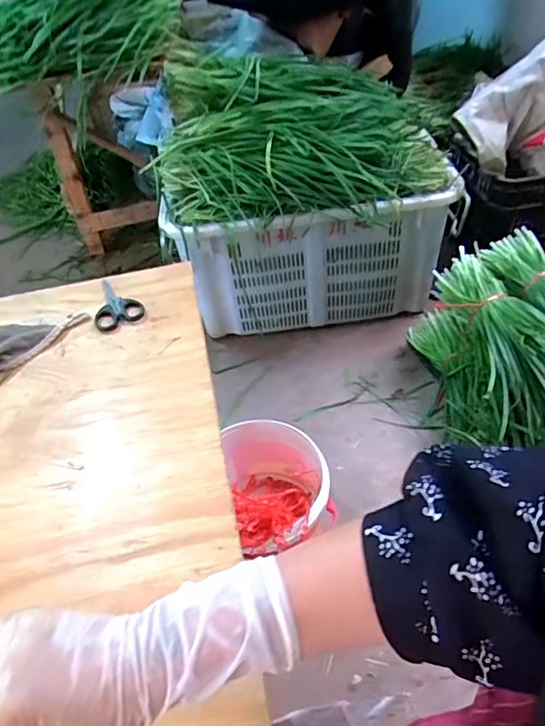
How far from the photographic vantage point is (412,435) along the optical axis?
1.156 m

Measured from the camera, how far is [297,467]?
1.026 m

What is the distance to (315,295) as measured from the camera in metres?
1.346

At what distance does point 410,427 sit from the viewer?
1.175m

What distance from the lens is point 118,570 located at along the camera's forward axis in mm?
428

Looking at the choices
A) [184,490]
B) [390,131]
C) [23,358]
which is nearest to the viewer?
[184,490]

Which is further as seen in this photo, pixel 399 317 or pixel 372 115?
pixel 399 317

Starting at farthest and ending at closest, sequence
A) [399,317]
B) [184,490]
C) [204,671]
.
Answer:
1. [399,317]
2. [184,490]
3. [204,671]

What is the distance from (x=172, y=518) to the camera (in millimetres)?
459

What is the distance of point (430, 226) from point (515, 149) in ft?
1.728

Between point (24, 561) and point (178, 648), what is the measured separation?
9.58 inches

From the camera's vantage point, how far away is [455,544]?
261 millimetres

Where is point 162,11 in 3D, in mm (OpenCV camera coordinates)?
(-235, -754, 1106)

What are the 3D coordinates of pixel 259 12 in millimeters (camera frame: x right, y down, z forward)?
(-34, -929, 1367)

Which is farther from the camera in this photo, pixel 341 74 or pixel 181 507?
pixel 341 74

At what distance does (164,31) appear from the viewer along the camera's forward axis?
1103 millimetres

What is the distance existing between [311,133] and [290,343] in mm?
538

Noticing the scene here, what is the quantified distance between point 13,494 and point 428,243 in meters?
1.095

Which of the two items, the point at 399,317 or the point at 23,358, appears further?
the point at 399,317

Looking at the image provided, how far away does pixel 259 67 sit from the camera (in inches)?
43.86

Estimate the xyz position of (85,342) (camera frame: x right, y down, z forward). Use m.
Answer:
(-0.233, -0.026, 0.643)

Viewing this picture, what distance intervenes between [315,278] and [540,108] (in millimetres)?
858

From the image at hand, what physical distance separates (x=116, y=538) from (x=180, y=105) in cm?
102.4
